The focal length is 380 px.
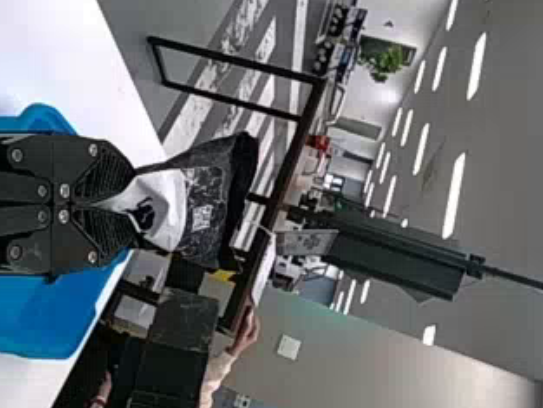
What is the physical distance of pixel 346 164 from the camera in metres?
10.343

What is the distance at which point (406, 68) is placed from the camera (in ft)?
30.367

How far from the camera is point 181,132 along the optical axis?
265.9 cm

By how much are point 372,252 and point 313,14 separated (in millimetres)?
5529

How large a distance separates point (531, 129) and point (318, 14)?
4.383 m

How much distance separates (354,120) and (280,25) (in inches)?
235.32

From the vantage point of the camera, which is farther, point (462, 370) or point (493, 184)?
point (493, 184)

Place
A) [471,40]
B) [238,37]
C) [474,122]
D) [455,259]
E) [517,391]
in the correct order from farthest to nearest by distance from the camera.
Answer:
[471,40], [474,122], [238,37], [517,391], [455,259]

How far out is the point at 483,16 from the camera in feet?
21.321

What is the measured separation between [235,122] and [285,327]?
217.1cm

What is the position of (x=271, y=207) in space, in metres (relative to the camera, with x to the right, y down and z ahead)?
(-0.001, 0.014, 1.494)

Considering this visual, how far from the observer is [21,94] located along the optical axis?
41.1 centimetres

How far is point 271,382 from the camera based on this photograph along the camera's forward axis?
231.5 centimetres

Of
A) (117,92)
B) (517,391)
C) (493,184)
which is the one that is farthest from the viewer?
(493,184)

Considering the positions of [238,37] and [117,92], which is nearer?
[117,92]

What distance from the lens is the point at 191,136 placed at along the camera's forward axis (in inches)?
112.62

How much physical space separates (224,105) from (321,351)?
2201 millimetres

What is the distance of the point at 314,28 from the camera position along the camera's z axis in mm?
6800

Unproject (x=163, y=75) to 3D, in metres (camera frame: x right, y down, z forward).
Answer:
(-0.626, -0.747, 2.153)

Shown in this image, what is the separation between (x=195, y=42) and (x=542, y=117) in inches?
127.69

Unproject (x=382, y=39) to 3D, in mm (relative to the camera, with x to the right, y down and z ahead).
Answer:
(2775, -4138, 9468)

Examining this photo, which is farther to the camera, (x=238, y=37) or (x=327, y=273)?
(x=327, y=273)

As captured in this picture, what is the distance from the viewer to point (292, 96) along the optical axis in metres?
6.328
